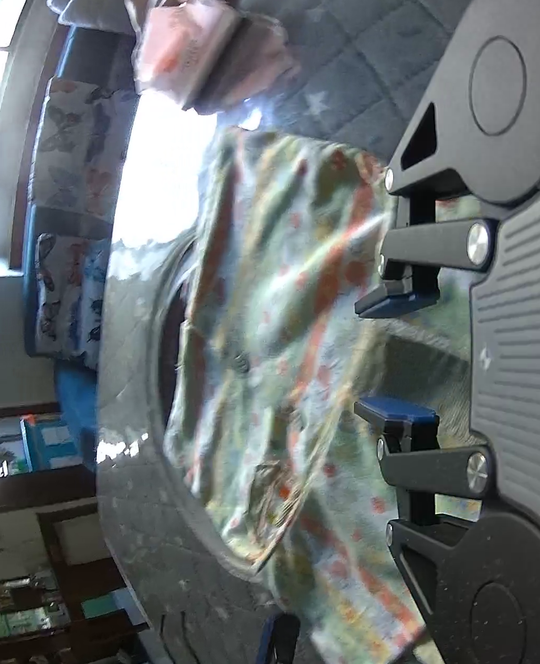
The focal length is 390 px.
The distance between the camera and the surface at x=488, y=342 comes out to 5.4 cm.
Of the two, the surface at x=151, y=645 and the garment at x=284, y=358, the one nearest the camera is the garment at x=284, y=358.
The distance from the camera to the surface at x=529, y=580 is 3.6 cm.
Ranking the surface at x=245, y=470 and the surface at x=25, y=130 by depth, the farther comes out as the surface at x=25, y=130.
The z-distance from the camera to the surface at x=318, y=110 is 22.7 cm.
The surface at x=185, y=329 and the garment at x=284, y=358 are 12.2 cm apart.
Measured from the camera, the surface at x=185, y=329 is 34.1 cm away.
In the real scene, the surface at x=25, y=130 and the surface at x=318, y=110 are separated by 221.1 cm, point to point.
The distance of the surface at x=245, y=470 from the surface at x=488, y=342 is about 27.3 cm.
